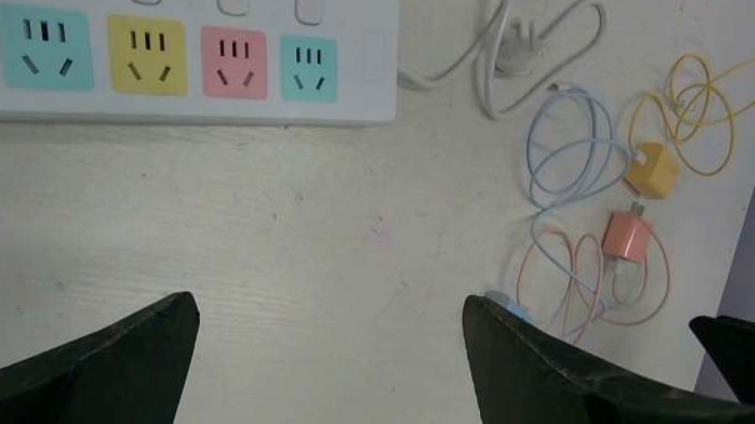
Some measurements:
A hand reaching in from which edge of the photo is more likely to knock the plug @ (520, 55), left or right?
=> right
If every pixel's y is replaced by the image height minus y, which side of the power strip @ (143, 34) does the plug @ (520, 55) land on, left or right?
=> right
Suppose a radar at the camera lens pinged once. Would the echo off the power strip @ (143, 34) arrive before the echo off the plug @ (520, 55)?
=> yes
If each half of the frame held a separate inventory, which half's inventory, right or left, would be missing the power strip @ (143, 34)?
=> right
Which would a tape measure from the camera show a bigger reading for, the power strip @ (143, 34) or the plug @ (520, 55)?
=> the plug
